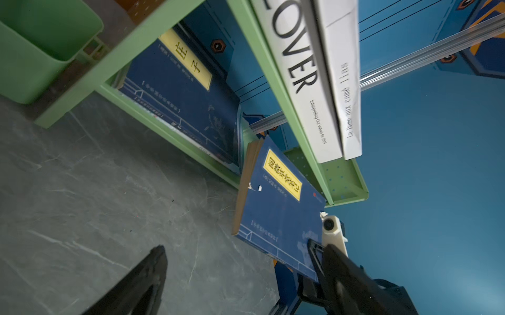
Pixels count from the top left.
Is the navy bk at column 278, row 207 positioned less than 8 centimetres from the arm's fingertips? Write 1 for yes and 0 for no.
0

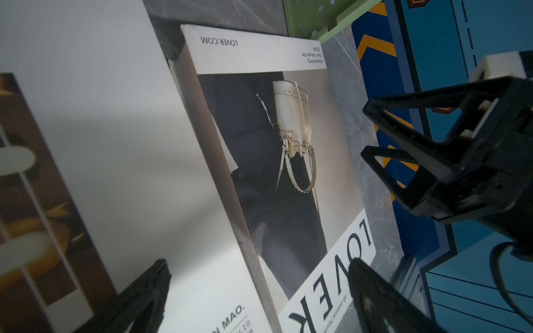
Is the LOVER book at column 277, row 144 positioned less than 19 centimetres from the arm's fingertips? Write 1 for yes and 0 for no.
1

